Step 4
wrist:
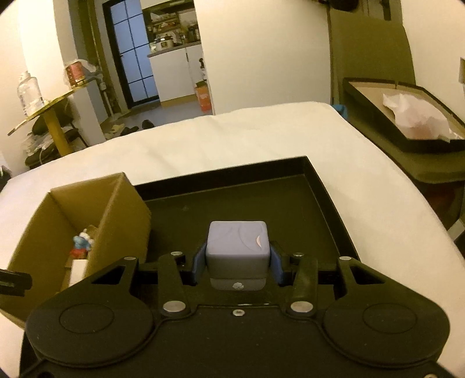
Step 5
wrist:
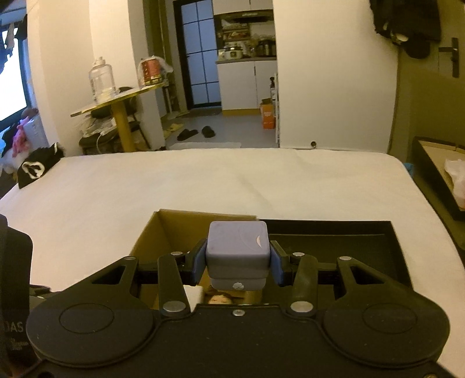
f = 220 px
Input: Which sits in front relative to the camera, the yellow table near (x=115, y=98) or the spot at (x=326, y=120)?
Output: The yellow table near (x=115, y=98).
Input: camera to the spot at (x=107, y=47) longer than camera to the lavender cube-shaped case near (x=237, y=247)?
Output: Yes.
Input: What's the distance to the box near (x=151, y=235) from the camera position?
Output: 266 mm.
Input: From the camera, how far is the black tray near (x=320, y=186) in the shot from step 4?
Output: 248 mm.
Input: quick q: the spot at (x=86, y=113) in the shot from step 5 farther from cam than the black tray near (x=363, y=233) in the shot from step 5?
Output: Yes.
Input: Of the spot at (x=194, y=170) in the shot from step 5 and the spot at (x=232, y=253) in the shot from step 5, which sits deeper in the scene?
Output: The spot at (x=194, y=170) in the shot from step 5.
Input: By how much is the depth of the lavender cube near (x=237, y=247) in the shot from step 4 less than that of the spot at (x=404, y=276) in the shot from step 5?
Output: 112 mm.
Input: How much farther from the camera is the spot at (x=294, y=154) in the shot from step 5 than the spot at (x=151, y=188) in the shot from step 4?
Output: 304 mm.
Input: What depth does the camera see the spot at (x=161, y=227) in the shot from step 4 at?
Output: 267 mm.
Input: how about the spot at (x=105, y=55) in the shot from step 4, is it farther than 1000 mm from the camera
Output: Yes.
